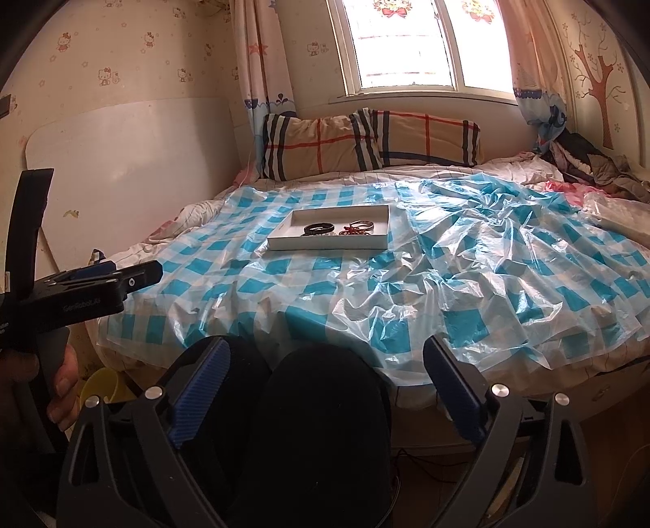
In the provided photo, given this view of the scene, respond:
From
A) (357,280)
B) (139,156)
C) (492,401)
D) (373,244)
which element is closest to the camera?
(492,401)

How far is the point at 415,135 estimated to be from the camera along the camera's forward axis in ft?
3.442

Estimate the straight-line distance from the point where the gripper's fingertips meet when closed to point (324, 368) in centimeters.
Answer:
13.5

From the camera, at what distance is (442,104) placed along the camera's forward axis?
1.020 m

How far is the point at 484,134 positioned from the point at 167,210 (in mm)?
1659

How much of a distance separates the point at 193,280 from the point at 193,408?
0.502 meters

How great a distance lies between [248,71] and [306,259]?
1.307m

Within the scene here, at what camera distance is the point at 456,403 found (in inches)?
3.09

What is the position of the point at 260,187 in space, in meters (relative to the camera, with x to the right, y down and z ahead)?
(-0.346, -0.444, 1.217)

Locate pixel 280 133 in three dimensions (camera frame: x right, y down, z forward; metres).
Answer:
(-0.250, -0.747, 1.177)

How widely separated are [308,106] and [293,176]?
0.504 m

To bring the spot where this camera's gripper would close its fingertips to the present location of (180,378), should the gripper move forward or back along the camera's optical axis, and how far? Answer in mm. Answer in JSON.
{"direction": "back", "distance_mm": 49}

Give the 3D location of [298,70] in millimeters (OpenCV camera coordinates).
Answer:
(-174, -1260, 1174)

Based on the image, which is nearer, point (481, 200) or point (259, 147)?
point (481, 200)

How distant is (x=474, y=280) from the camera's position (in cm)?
33.1

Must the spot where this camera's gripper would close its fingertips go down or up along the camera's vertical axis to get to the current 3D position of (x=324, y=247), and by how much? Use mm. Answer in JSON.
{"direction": "up", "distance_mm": 93}

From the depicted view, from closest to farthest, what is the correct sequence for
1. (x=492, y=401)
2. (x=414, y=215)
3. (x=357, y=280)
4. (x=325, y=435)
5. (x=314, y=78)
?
1. (x=492, y=401)
2. (x=325, y=435)
3. (x=357, y=280)
4. (x=414, y=215)
5. (x=314, y=78)

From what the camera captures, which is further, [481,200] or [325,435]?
[481,200]

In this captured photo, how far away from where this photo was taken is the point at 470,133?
0.984 meters

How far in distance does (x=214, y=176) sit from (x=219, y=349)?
1450 mm

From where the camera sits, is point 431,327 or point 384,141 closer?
point 431,327

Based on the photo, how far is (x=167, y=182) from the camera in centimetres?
95.5

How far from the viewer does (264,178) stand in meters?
1.269

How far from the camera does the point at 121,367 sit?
45.0 centimetres

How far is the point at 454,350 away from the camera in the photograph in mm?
243

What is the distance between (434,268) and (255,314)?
30.0cm

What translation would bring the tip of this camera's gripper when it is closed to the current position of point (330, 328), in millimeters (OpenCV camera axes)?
(3, 29, 162)
